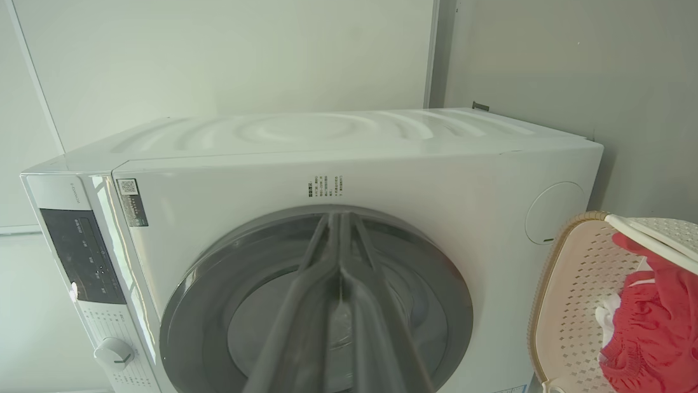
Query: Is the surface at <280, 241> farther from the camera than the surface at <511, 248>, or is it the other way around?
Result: The surface at <511, 248>.
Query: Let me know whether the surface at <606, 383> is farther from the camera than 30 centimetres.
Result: Yes.
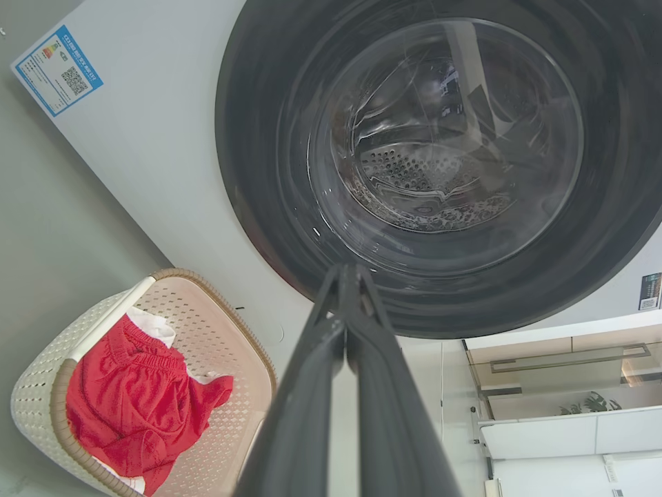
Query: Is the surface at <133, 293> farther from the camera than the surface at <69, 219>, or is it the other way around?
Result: The surface at <69, 219>.
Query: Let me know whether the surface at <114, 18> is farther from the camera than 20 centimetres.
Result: Yes.
